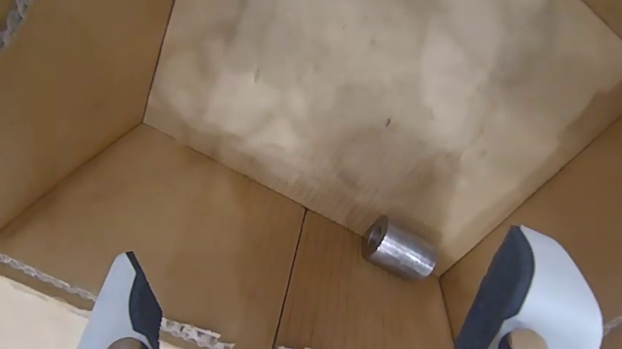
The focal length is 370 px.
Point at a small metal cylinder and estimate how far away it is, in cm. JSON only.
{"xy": [399, 258], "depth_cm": 28.4}
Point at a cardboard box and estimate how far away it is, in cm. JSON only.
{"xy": [75, 7], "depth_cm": 14.2}
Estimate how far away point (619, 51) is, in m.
0.22
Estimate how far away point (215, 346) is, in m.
0.18
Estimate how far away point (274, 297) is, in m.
0.22
